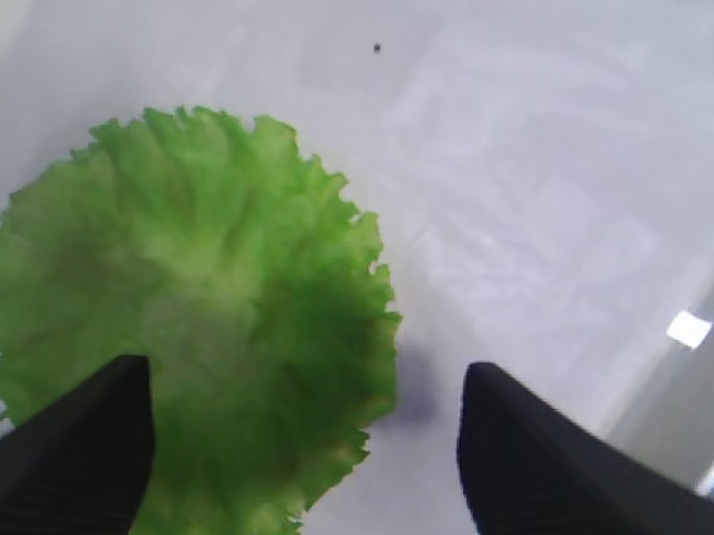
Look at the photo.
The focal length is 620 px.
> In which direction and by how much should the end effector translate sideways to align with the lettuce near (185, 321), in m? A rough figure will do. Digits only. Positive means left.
0.03
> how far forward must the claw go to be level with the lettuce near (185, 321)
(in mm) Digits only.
44
